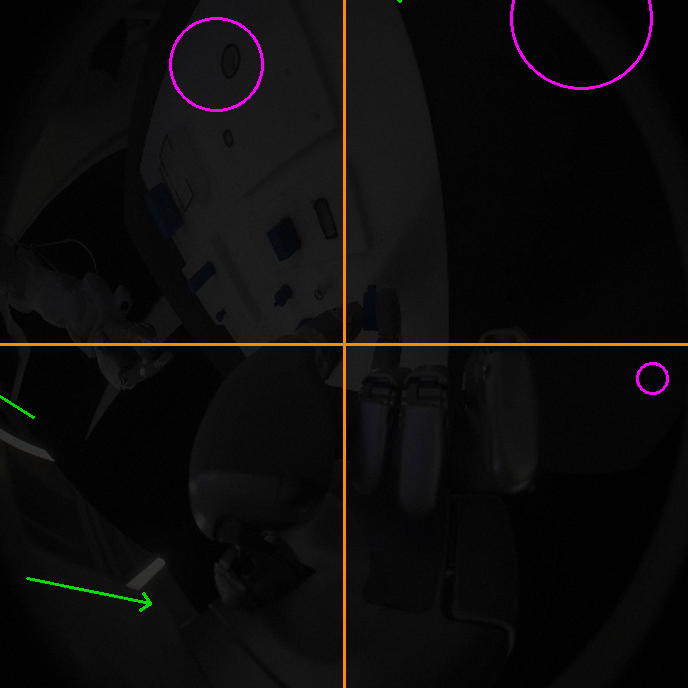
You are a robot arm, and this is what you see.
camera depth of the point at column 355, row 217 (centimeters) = 12.0
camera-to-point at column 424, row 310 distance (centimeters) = 15.0
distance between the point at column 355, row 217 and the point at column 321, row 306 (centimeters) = 9.6
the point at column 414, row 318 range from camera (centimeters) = 15.9
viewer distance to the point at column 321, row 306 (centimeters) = 20.4
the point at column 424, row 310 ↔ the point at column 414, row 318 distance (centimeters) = 1.1
